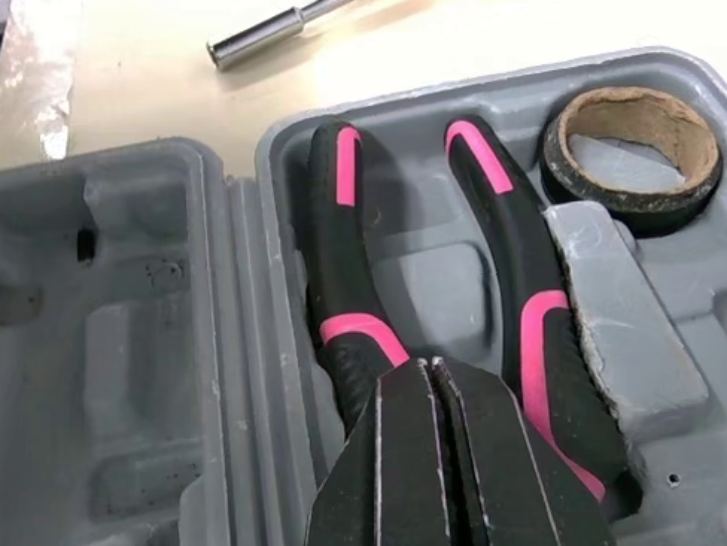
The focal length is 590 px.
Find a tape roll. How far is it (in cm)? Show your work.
Position in the image: (633, 114)
Endpoints: (555, 121), (711, 191)
Span in the image = sqrt((711 - 555)**2 + (191 - 121)**2) = 171 px
True span ~ 4.0 cm
Depth = focal length * true span / span in the image = 590 * 4.0 / 171 = 13.8 cm
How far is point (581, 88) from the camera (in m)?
0.15
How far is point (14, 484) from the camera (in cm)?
11.3
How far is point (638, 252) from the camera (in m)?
0.13
